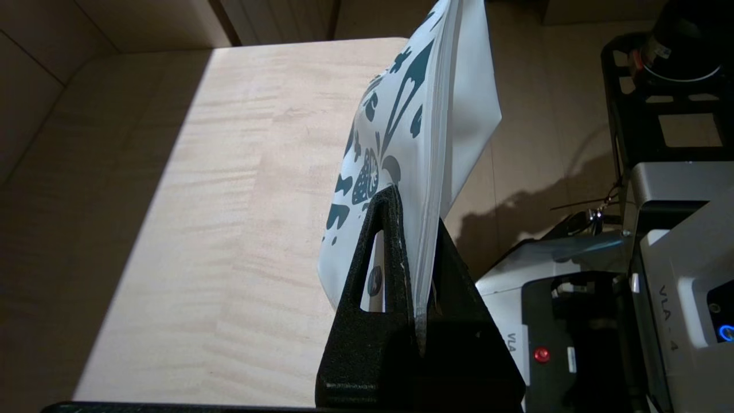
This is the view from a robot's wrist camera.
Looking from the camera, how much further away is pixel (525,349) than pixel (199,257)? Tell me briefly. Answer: Pixel (525,349) sits deeper in the scene than pixel (199,257), by 41 centimeters.
